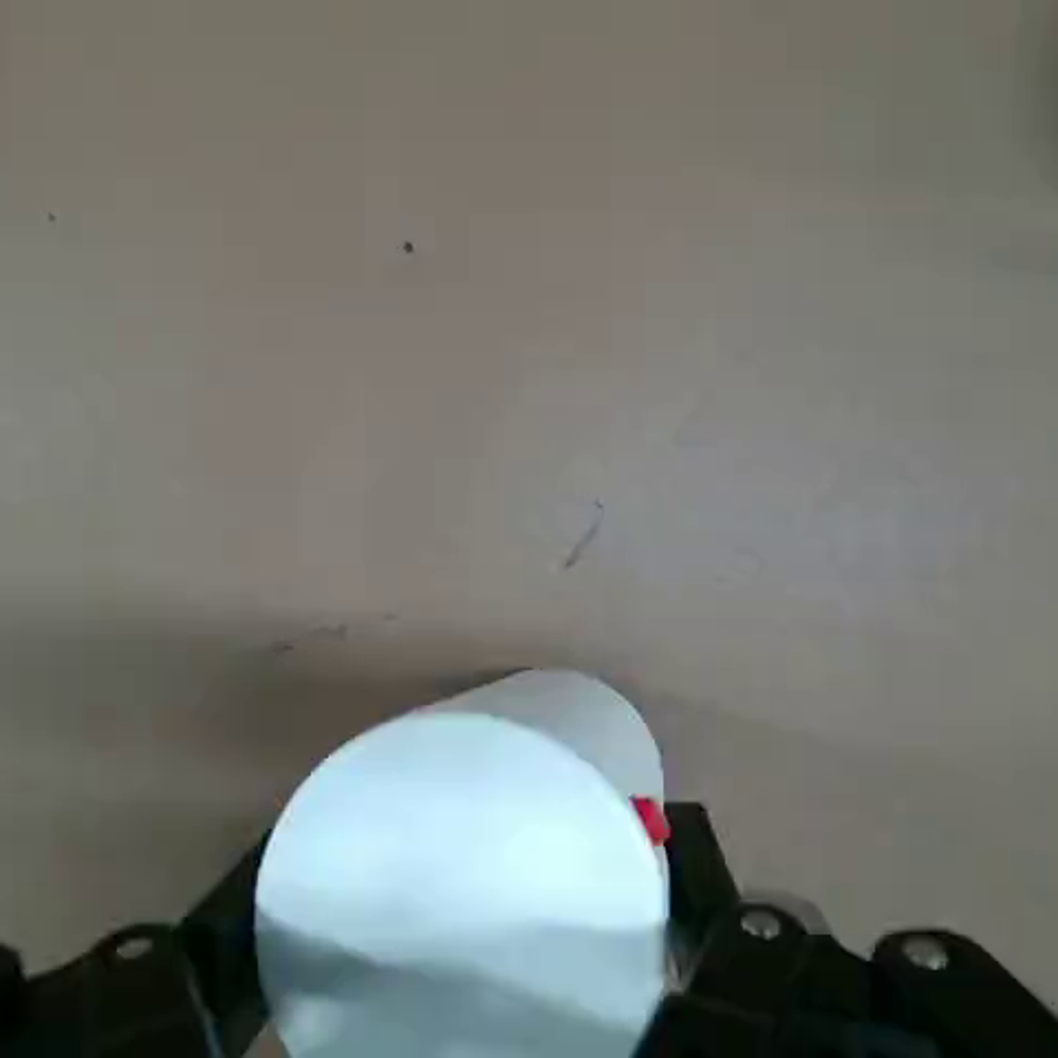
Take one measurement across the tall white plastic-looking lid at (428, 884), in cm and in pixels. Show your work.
Actual size ~ 5.5 cm
Endpoints: (258, 884), (664, 884)
Apparent size = 664 - 258 = 406 px
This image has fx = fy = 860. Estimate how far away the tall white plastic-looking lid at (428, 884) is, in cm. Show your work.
Depth = focal length * actual size / apparent size = 860 * 5.5 / 406 = 11.7 cm
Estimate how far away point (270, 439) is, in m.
0.235
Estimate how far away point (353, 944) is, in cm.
11.3
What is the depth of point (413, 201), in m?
0.240
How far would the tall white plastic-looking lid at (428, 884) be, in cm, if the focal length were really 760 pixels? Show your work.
Depth = focal length * actual size / apparent size = 760 * 5.5 / 406 = 10.3 cm
